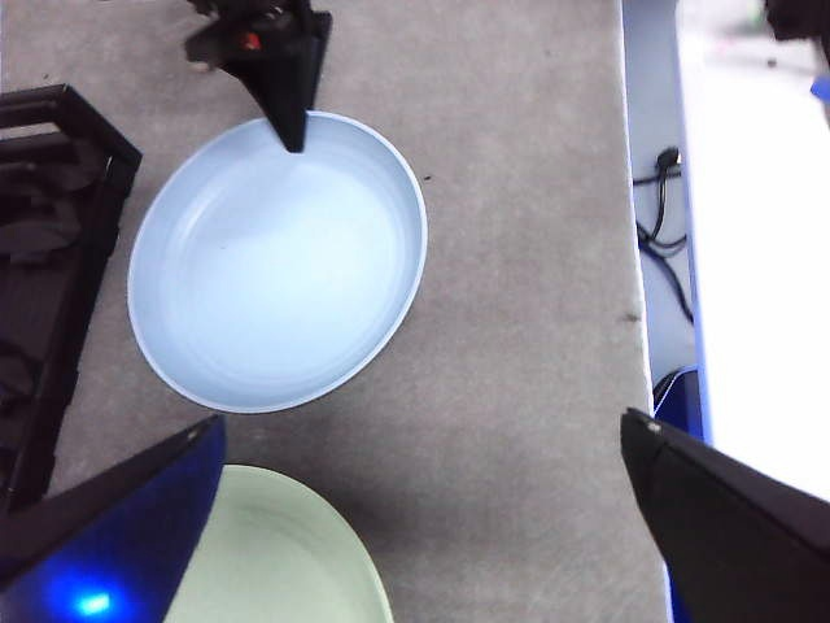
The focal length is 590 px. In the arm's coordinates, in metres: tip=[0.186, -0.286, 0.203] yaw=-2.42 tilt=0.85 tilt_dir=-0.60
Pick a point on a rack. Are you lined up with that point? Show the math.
Rack: at (38, 258)
Spot straight below the gripper: (527, 525)
Error right in the image ≈ -0.335 m
Error up in the image ≈ 0.191 m
Image right, in the arm's axes = (cos(yaw), sin(yaw)) = (cos(-2.42), sin(-2.42)) = (-0.751, -0.661)
Image up, in the arm's axes = (-sin(yaw), cos(yaw)) = (0.661, -0.751)
Move = error right × image right + error up × image up = -0.335 × (-0.751, -0.661) + 0.191 × (0.661, -0.751) = (0.378, 0.078) m
Goal = tip + move = (0.186, -0.286) + (0.378, 0.078) = (0.564, -0.208) m
Length of the move = √(0.378² + 0.078²) = 0.386 m
Lined up (within 0.02 m)? 0.386 ≥ 0.02, so no
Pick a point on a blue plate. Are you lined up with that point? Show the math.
Blue plate: at (274, 258)
Spot straight below the gripper: (527, 525)
Error right in the image ≈ -0.153 m
Error up in the image ≈ 0.172 m
Image right, in the arm's axes = (cos(yaw), sin(yaw)) = (cos(-2.42), sin(-2.42)) = (-0.751, -0.661)
Image up, in the arm's axes = (-sin(yaw), cos(yaw)) = (0.661, -0.751)
Move = error right × image right + error up × image up = -0.153 × (-0.751, -0.661) + 0.172 × (0.661, -0.751) = (0.229, -0.028) m
Goal = tip + move = (0.186, -0.286) + (0.229, -0.028) = (0.415, -0.314) m
Length of the move = √(0.229² + (-0.028)²) = 0.231 m
Lined up (within 0.02 m)? 0.231 ≥ 0.02, so no
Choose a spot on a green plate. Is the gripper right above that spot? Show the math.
Green plate: at (279, 552)
Spot straight below the gripper: (527, 525)
Error right in the image ≈ -0.133 m
Error up in the image ≈ -0.009 m
Image right, in the arm's axes = (cos(yaw), sin(yaw)) = (cos(-2.42), sin(-2.42)) = (-0.751, -0.661)
Image up, in the arm's axes = (-sin(yaw), cos(yaw)) = (0.661, -0.751)
Move = error right × image right + error up × image up = -0.133 × (-0.751, -0.661) + (-0.009) × (0.661, -0.751) = (0.094, 0.095) m
Goal = tip + move = (0.186, -0.286) + (0.094, 0.095) = (0.280, -0.191) m
Length of the move = √(0.094² + 0.095²) = 0.134 m
Lined up (within 0.02 m)? 0.134 ≥ 0.02, so no
